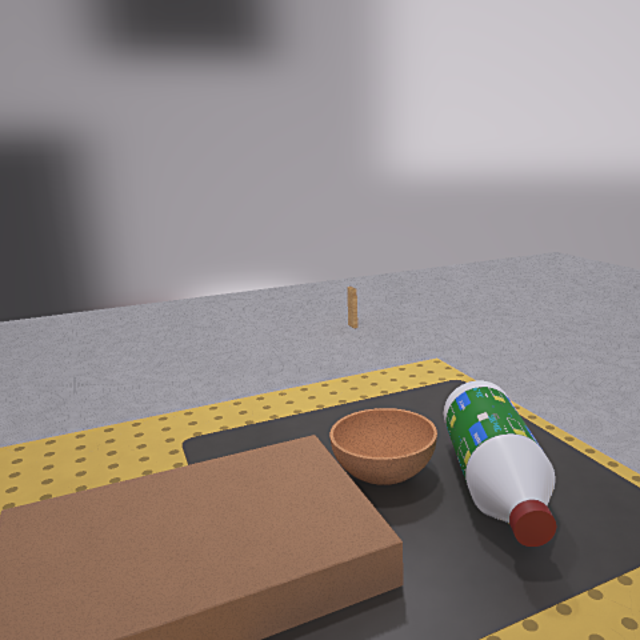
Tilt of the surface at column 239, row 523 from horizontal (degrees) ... 0°
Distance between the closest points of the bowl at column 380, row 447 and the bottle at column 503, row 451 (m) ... 0.015 meters
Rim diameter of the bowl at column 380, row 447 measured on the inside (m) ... 0.092 meters
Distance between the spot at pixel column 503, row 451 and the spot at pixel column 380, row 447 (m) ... 0.155 meters
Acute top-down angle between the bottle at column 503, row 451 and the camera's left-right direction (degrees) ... 88°
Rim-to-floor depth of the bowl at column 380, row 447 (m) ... 0.039 meters
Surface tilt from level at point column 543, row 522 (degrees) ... 90°
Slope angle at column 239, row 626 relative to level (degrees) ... 90°
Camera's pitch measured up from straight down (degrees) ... 73°
